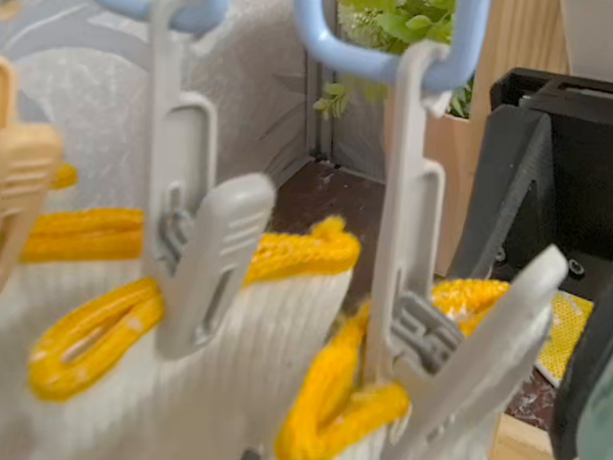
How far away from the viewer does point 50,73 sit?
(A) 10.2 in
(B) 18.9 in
(B)
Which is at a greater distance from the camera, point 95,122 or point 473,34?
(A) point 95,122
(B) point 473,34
(A)
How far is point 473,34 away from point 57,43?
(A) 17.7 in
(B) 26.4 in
(A)
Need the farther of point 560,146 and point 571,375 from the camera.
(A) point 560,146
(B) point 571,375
(A)
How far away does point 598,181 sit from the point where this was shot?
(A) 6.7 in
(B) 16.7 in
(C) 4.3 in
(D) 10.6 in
(A)
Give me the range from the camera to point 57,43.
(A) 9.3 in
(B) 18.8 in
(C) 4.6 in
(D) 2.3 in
(B)
